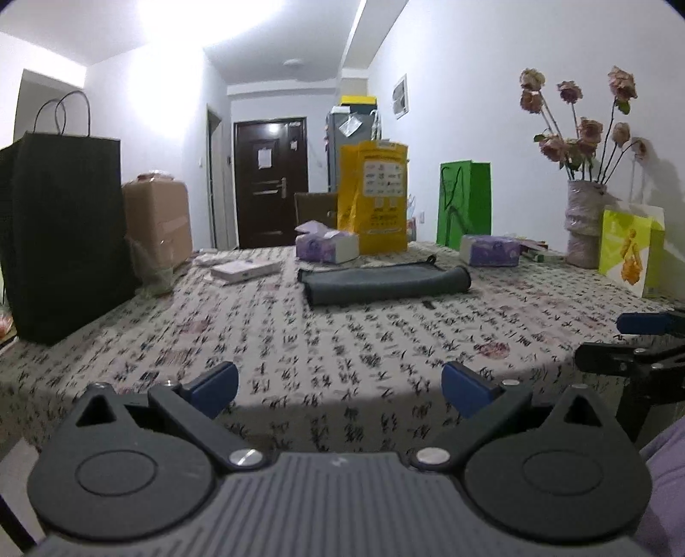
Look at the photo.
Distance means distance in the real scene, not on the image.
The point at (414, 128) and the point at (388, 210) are 178.6cm apart.
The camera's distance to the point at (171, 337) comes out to 38.4cm.
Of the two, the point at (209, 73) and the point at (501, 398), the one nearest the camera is the point at (501, 398).
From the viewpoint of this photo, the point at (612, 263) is 56.9cm away.
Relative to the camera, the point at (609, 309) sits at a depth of 41.5cm.
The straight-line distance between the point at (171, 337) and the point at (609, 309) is 70.4cm.
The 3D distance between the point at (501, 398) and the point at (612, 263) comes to 79.1cm.
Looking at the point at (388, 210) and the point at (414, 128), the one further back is the point at (414, 128).
